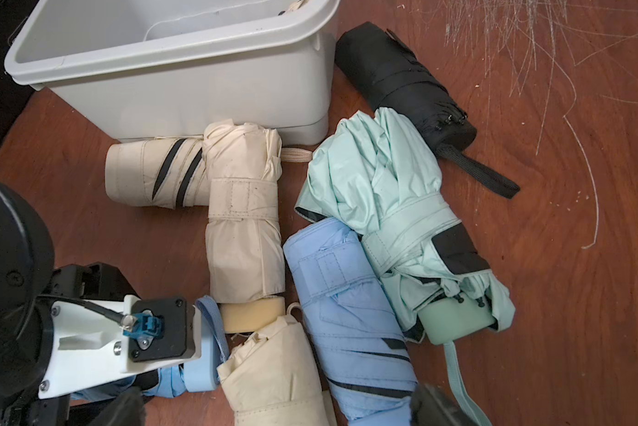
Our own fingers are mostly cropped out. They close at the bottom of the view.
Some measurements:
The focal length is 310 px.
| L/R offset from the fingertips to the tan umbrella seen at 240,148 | Left by 4 centimeters. |
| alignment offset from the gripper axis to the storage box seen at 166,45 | Left by 8 centimeters; up by 10 centimeters. |
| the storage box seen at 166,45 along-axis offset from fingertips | 18 centimeters. |
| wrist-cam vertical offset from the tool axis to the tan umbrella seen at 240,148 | Up by 3 centimeters. |
